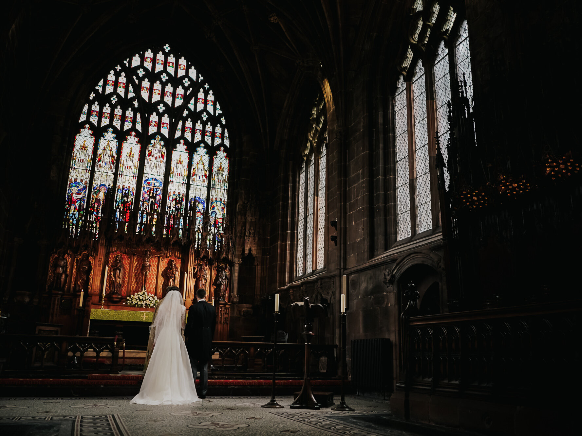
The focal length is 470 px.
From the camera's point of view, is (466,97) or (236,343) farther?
(236,343)

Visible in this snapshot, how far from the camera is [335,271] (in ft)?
42.7

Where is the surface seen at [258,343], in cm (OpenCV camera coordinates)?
(-75, 290, 1085)

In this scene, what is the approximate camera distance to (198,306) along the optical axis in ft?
27.6

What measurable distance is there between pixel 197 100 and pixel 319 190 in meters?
7.22

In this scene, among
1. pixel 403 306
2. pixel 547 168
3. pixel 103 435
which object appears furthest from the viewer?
pixel 403 306

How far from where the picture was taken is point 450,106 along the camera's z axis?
830cm

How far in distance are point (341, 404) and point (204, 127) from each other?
14.7 m

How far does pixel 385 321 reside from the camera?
419 inches

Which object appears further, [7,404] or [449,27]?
[449,27]

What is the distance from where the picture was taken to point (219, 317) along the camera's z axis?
16.8 meters

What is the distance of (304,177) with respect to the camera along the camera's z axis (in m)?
17.6

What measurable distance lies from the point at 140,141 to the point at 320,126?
7.05 m

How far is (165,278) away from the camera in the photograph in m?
16.5

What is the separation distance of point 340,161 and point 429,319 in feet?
27.0

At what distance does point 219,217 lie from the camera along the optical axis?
1869 centimetres

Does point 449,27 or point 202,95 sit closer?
point 449,27

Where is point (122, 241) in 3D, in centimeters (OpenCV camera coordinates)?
(-580, 82, 1622)

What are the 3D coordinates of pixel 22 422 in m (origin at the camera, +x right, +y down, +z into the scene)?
(-2.91, 2.21, 5.09)

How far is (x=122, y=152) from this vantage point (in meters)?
17.9

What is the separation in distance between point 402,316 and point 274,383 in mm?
2397

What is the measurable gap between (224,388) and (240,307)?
27.6 feet

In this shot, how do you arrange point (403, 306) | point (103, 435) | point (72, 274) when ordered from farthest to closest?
1. point (72, 274)
2. point (403, 306)
3. point (103, 435)
